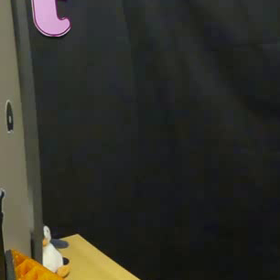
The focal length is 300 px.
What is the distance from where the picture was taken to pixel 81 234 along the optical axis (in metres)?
1.120

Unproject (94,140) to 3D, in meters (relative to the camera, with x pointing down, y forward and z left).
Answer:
(0.002, 1.099, 0.167)

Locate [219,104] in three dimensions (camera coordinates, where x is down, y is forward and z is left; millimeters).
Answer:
(-142, 1101, -312)

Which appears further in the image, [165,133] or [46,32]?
[165,133]

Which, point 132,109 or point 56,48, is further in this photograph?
point 132,109

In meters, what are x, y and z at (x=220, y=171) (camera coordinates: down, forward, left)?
(0.133, 1.137, -0.326)

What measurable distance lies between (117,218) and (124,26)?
892 millimetres

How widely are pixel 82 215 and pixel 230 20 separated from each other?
0.988 m

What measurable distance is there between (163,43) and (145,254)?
1.048 m

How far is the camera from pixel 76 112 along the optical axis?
1037 mm

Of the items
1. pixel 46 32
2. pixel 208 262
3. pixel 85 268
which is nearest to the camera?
pixel 85 268

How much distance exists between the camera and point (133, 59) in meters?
1.245

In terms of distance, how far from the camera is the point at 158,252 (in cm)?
131.8

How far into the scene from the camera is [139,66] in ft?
4.055

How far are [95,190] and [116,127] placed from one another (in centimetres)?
28.4

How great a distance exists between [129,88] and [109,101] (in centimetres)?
12.0

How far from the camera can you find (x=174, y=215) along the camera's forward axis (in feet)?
4.166

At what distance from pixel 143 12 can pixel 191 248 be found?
113.2 cm

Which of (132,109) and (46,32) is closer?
(46,32)

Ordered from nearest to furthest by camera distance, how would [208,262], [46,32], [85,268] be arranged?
[85,268]
[46,32]
[208,262]

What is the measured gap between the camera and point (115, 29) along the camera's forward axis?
3.712ft

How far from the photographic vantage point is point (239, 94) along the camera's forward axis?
3.426ft

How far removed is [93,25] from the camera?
1.062 m
